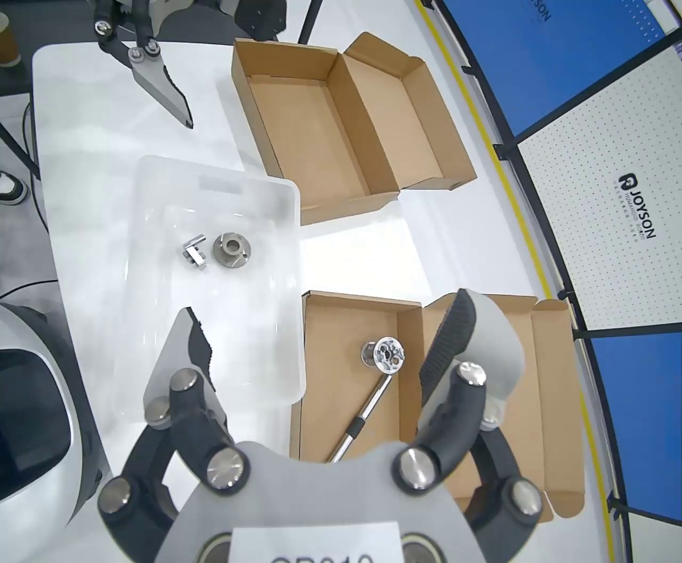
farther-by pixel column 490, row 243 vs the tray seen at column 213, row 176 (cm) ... 125.2
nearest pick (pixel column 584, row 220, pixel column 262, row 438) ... pixel column 262, row 438
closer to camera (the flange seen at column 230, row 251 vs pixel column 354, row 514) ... pixel column 354, row 514
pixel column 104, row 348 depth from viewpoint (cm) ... 31.4
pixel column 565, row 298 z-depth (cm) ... 177.5
